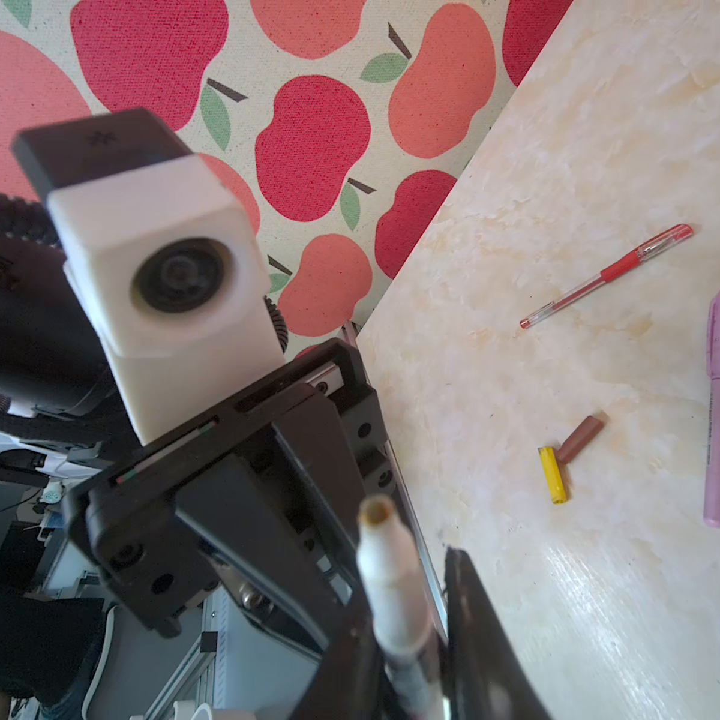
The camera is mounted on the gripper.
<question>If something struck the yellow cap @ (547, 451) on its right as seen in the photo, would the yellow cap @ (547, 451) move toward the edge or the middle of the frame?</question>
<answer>The middle</answer>
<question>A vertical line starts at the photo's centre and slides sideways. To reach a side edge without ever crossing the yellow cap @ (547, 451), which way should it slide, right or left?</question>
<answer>Left</answer>
